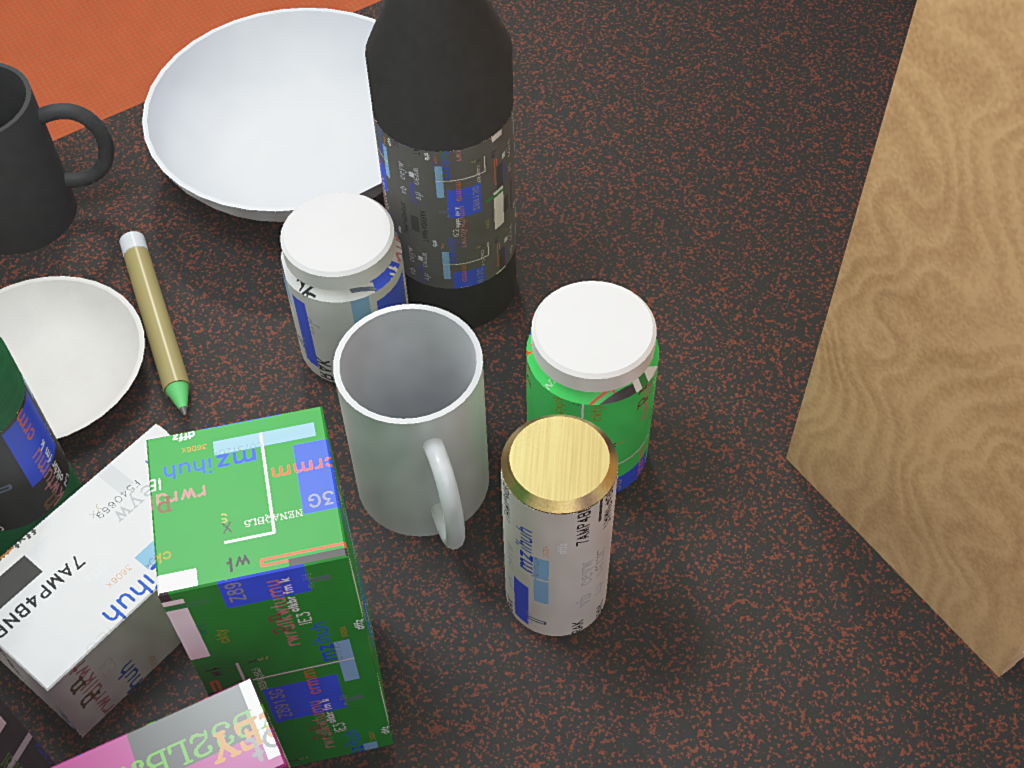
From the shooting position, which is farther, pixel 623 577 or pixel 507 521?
pixel 623 577

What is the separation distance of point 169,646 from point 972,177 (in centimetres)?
44.8

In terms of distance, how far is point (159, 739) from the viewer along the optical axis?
49.0 cm

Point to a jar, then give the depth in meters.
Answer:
[338, 270], 0.698 meters

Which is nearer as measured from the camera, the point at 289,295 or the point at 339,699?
the point at 339,699

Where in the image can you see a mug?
(405, 453)

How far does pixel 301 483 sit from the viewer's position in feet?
1.679

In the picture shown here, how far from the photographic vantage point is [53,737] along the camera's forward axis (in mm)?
655

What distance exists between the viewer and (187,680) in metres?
0.672

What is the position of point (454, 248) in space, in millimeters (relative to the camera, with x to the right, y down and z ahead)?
(-33, -77, 742)

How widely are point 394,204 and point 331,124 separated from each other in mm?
199

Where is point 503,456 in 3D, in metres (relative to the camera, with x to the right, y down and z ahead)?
(-0.004, 0.033, 0.593)

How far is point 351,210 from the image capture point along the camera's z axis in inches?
28.48

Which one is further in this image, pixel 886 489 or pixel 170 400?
pixel 170 400

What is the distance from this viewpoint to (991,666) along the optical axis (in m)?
0.667

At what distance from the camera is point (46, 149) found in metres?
0.814

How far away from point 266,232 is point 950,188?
0.470 metres

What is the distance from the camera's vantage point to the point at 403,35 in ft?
2.101

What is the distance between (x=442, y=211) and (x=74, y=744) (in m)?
0.334
